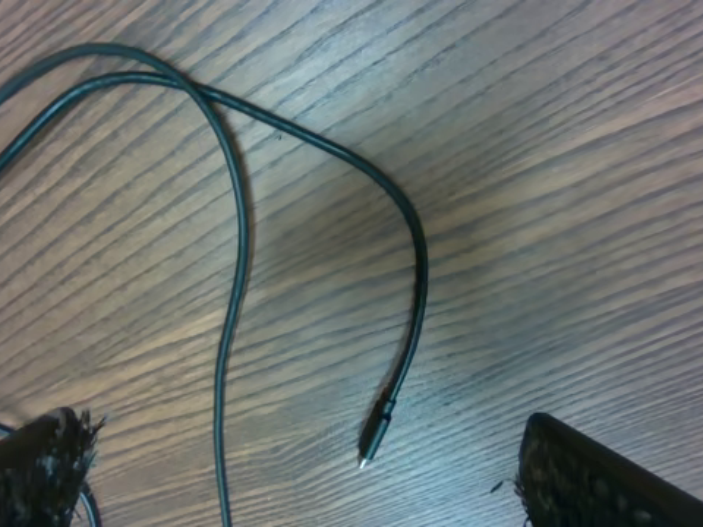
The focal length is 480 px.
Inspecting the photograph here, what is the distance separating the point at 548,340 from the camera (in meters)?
0.204

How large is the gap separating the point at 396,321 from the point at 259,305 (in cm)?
6.0

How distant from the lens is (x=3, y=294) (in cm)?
21.5

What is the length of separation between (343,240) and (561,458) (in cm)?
12.8

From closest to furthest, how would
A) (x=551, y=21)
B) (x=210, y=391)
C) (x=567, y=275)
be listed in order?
(x=551, y=21), (x=567, y=275), (x=210, y=391)

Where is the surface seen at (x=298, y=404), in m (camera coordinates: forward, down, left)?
(0.220, 0.066, 0.025)

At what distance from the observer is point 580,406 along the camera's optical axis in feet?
0.692

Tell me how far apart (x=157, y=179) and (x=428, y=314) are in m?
0.129

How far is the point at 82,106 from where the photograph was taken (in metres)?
0.191

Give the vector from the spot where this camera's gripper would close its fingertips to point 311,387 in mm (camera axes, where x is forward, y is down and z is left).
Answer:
(122, 22, 10)

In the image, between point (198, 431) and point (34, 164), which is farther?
point (198, 431)

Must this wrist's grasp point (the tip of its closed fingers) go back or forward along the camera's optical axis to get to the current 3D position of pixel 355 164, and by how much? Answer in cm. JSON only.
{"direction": "forward", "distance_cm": 9.3}

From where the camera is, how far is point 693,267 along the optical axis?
19.3 cm

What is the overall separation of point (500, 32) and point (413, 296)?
0.344 feet

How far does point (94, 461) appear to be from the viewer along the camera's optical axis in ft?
0.775

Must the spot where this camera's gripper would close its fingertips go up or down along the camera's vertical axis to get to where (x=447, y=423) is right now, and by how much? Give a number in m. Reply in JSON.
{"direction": "down", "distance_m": 0.037}

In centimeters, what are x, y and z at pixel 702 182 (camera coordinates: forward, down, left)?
(18.5, -3.0, -12.9)

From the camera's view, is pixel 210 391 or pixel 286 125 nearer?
pixel 286 125

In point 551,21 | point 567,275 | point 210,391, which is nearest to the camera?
point 551,21

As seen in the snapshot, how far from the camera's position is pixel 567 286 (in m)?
0.198

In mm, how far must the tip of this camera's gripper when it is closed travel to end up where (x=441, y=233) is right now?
120

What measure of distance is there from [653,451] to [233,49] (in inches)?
9.57

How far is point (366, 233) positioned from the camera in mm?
197

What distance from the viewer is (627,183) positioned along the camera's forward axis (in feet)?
0.612

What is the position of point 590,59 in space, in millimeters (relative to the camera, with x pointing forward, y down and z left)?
(177, -73, -85)

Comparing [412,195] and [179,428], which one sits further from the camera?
[179,428]

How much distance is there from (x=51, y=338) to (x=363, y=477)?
0.165m
